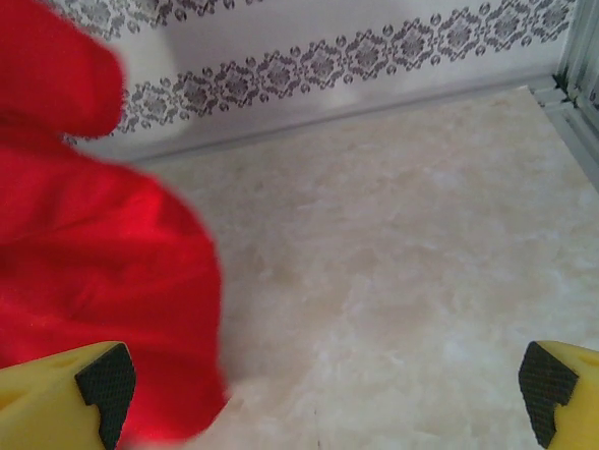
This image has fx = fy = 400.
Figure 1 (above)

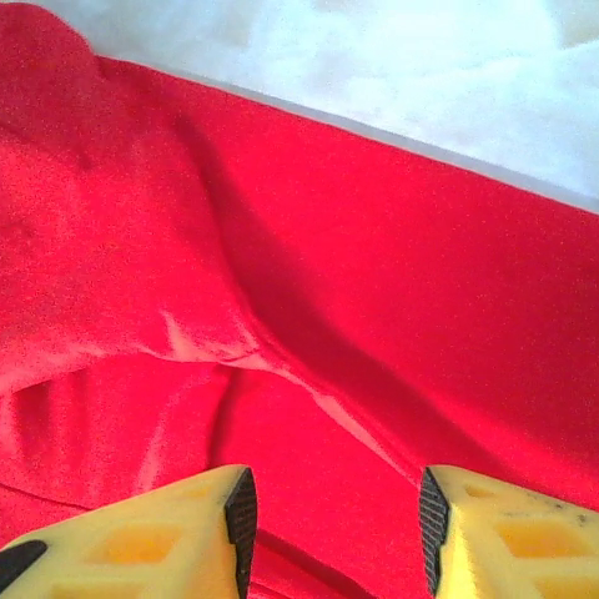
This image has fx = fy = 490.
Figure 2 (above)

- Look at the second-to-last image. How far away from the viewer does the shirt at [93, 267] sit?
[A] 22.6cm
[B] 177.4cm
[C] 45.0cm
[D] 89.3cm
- [A]
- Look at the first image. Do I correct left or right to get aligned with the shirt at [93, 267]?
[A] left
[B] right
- [A]
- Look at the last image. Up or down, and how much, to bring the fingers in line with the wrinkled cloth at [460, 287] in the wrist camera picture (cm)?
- up by 1.1cm
